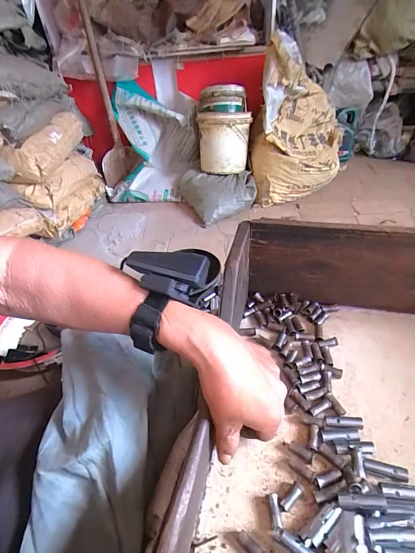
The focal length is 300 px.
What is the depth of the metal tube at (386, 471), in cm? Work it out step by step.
Opposite edges: (363, 464), (408, 476)
Actual span ≈ 4.4 cm
Apparent span = √((408 − 363)² + (476 − 464)²) = 47 px
Depth = focal length × actual span / apparent span = 300 × 4.4 / 47 = 28.1 cm
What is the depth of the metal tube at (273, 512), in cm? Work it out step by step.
Opposite edges: (271, 493), (277, 531)
Actual span ≈ 3.4 cm
Apparent span = √((277 − 271)² + (531 − 493)²) = 38 px
Depth = focal length × actual span / apparent span = 300 × 3.4 / 38 = 26.8 cm
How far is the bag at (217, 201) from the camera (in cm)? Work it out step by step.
Opposite edges: (179, 192), (256, 192)
Actual span ≈ 38.2 cm
Apparent span = 256 − 179 = 77 px
Depth = focal length × actual span / apparent span = 300 × 38.2 / 77 = 148.8 cm
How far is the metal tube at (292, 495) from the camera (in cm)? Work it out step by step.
Opposite edges: (300, 485), (281, 509)
Actual span ≈ 2.8 cm
Apparent span = √((300 − 281)² + (509 − 485)²) = 31 px
Depth = focal length × actual span / apparent span = 300 × 2.8 / 31 = 27.1 cm
